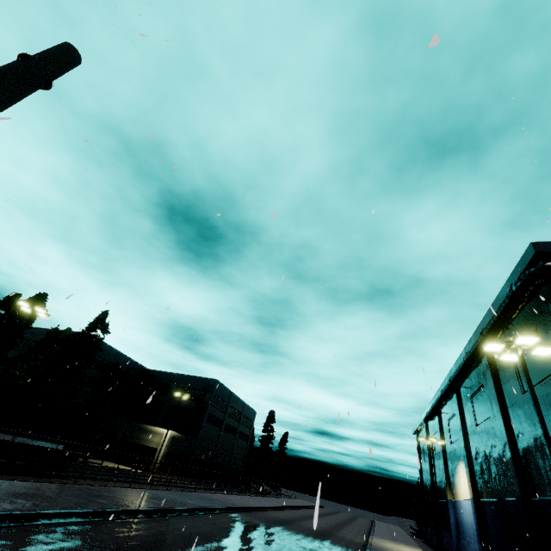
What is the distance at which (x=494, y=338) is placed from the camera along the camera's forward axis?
18.7 metres

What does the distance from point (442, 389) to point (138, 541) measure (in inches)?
1185

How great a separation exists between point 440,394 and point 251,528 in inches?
906

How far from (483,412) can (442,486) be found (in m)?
19.9

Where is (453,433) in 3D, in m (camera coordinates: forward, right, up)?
(31.88, 20.57, -18.28)

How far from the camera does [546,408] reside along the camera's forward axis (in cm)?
1509

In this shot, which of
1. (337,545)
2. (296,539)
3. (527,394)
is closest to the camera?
(527,394)

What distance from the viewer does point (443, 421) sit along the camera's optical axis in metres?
35.4

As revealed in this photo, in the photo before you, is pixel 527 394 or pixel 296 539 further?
pixel 296 539

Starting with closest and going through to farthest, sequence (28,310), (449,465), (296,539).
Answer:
(296,539) → (28,310) → (449,465)

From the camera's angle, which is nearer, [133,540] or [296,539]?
[133,540]

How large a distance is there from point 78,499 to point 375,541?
28244 millimetres

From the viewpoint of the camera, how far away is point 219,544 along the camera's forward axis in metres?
13.5

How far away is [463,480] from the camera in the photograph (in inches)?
1099

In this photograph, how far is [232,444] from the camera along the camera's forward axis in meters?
58.0

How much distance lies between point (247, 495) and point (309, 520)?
12.6 m

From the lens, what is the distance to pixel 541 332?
15.6m

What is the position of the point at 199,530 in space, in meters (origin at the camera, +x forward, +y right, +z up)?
(15.09, -4.17, -13.99)

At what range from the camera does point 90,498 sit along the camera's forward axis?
14.7 m

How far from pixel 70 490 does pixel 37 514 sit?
6.22 m

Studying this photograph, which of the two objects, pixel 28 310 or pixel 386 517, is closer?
pixel 28 310

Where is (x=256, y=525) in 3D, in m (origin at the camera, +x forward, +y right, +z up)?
(20.84, -1.47, -18.92)

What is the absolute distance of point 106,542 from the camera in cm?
1005
